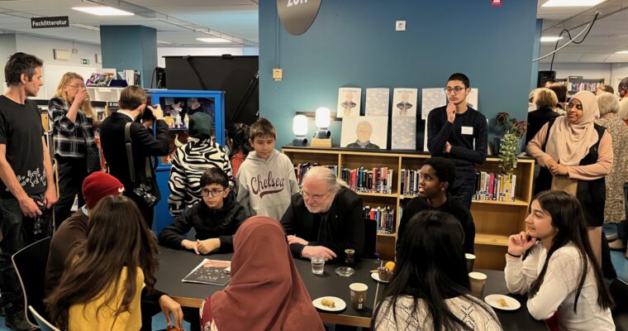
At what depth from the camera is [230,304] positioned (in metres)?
1.47

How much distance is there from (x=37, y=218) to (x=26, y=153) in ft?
1.55

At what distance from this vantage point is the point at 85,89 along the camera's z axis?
3.76m

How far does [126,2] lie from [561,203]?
6.39 metres

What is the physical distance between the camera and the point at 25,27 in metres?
9.73

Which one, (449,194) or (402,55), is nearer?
(449,194)

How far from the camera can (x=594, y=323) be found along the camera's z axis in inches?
72.9

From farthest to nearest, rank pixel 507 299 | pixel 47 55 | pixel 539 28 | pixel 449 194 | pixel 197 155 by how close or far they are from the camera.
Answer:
pixel 47 55
pixel 539 28
pixel 197 155
pixel 449 194
pixel 507 299

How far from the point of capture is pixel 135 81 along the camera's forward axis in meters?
8.04

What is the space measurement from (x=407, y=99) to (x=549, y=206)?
268cm

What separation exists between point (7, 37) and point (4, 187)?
1014 centimetres

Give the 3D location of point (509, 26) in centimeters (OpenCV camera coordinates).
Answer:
(190, -135, 433)

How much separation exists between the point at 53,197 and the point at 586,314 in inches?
132

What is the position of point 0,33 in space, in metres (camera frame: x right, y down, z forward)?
(-7.53, -3.17, 10.70)

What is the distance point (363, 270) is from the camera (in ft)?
7.63

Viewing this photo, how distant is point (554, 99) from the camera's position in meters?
4.61

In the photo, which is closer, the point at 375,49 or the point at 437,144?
the point at 437,144

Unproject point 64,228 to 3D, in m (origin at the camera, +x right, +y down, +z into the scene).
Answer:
(-1.11, 0.28, 1.98)

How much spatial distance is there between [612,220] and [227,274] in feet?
13.2

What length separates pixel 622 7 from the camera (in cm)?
586

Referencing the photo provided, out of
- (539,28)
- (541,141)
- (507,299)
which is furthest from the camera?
(539,28)

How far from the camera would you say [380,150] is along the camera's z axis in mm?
4438

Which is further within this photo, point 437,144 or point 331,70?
point 331,70
